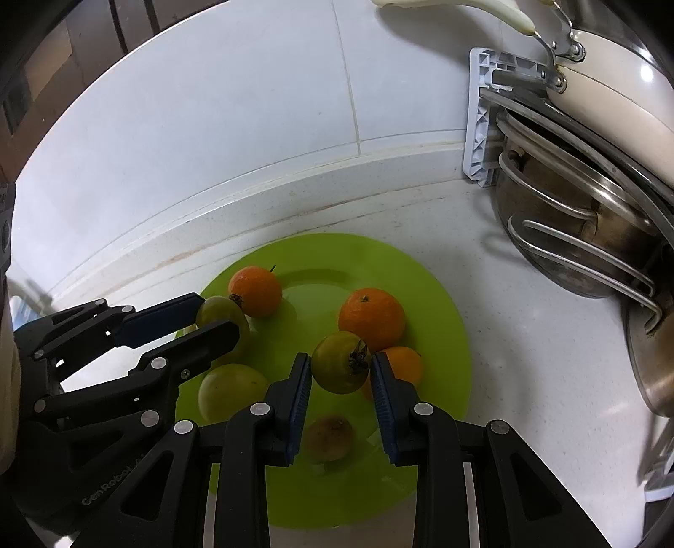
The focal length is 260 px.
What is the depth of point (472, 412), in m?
0.139
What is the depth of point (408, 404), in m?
0.083
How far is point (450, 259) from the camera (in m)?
0.213
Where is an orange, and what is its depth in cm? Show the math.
Pixel: (370, 312)
Opposite edges: (346, 299), (400, 337)
Size in the image = sqrt((400 - 346)^2 + (337 - 299)^2) = 66 px
True size: about 4.0 cm
Depth = focal length * true size / size in the image = 260 * 4.0 / 66 = 15.8 cm
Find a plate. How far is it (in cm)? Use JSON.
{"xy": [319, 269], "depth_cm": 21.3}
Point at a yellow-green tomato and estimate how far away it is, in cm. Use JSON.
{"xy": [232, 387], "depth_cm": 12.9}
